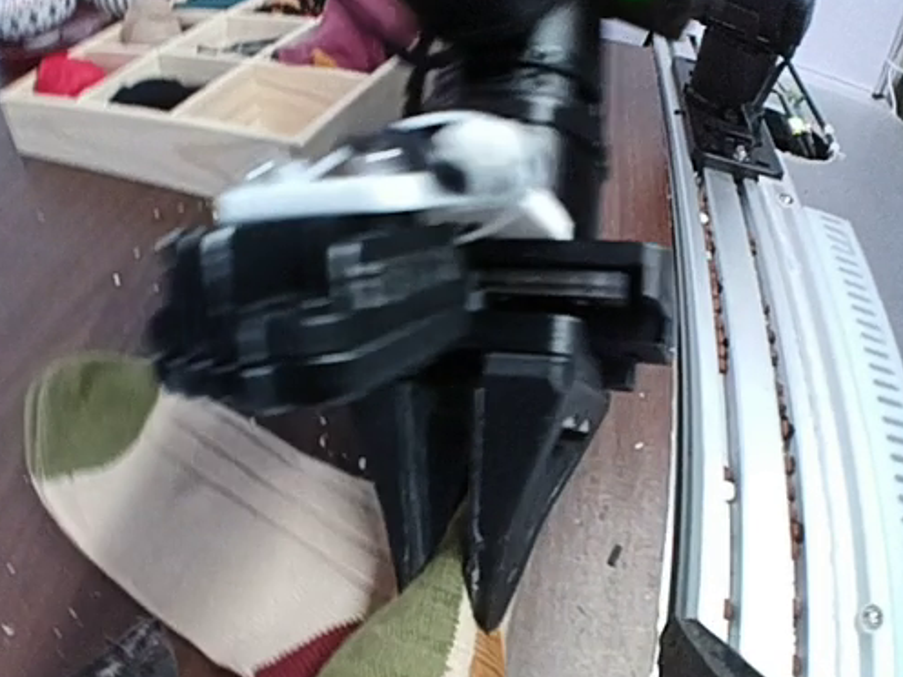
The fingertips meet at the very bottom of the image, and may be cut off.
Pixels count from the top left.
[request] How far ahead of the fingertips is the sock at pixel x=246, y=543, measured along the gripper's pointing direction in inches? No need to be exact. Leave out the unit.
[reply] 3
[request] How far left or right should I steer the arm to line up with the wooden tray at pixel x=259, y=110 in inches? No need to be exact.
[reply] left by 4
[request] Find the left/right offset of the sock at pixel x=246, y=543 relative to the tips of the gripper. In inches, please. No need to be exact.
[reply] left by 2
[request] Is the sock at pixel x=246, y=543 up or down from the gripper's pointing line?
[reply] down
